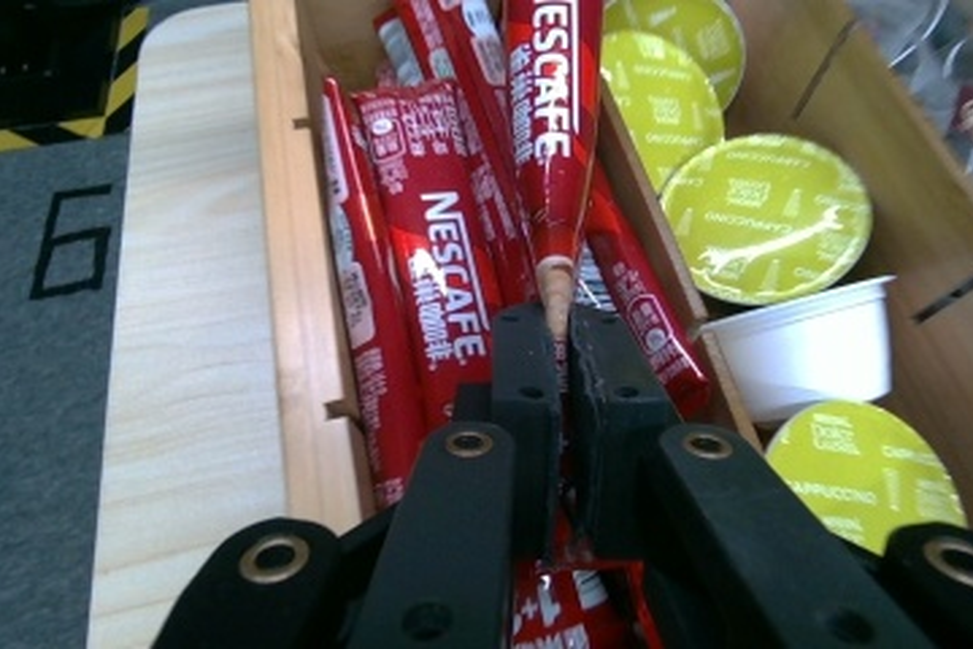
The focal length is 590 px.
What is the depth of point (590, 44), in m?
0.119
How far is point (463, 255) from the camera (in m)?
0.126
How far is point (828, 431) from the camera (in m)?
0.129
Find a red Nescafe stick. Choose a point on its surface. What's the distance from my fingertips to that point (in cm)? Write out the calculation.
Where the fingertips would meet: at (552, 363), depth ~ 11.4 cm
Red Nescafe stick: at (366, 263), depth ~ 12.1 cm
Ahead = object depth - fingertip depth = 12.1 - 11.4 = 0.7 cm
Right of the fingertips ~ -3.8 cm
Down from the fingertips ~ -2.0 cm
Straight-line distance = sqrt(ahead**2 + right**2 + down**2) = sqrt(0.7**2 + (-3.8)**2 + (-2.0)**2) = 4.4 cm
